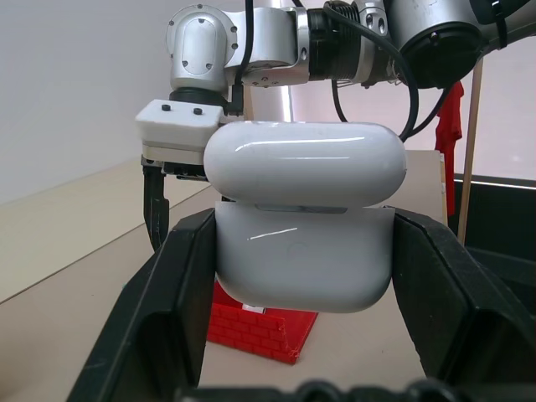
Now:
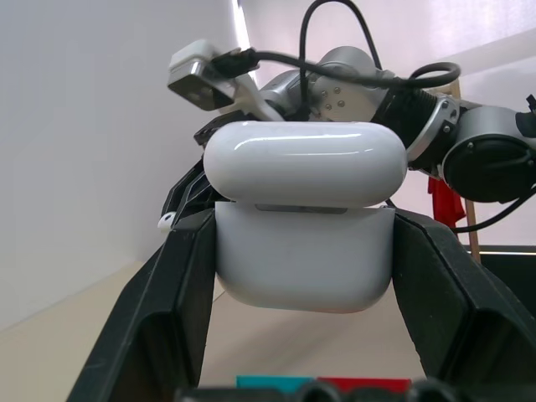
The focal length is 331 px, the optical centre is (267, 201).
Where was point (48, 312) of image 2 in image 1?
[70, 182]
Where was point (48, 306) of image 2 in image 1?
[71, 179]
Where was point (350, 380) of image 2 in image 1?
hidden
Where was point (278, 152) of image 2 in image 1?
moved
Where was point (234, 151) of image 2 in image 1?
moved
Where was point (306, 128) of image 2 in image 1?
on the gripper
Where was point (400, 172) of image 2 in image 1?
on the gripper
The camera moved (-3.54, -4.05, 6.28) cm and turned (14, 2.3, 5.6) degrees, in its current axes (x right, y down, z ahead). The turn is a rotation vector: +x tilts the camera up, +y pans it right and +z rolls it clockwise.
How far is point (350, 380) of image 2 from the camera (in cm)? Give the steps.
In image 1: hidden, so can't triangulate
Depth ≈ 25.3 cm
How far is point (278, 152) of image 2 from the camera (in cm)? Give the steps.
In image 1: it moved, so can't triangulate
Depth ≈ 7.9 cm
